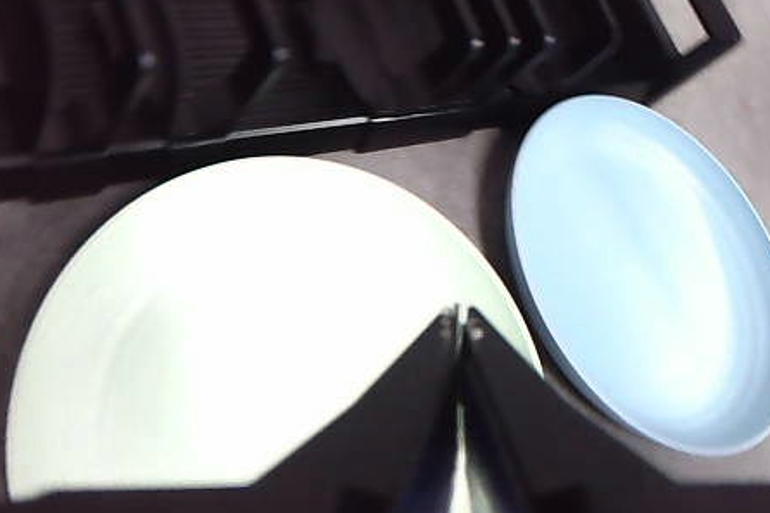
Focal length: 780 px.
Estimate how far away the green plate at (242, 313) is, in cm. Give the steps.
Actual span ≈ 18.3 cm
Edges: (9, 408), (462, 235)
Span in pixels = √((462 - 9)² + (408 - 235)²) = 485 px
Depth = focal length · actual span / span in pixels = 780 · 18.3 / 485 = 29.4 cm
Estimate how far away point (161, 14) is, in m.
0.283
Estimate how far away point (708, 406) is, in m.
0.410
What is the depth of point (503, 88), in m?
0.392
